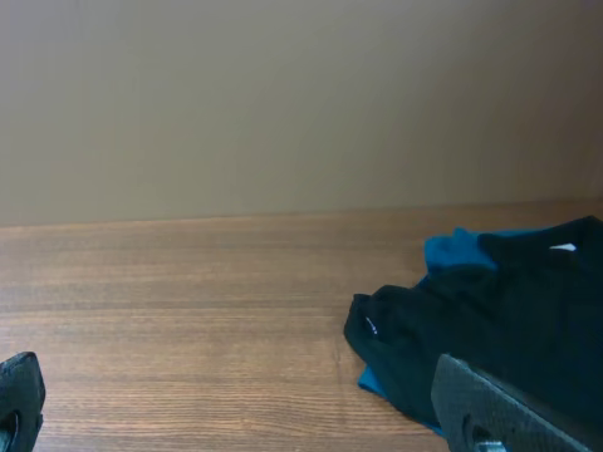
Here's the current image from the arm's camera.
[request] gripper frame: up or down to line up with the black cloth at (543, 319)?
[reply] Down.
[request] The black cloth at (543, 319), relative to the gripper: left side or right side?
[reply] Right.
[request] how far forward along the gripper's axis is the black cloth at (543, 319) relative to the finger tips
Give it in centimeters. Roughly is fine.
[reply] 20 cm.
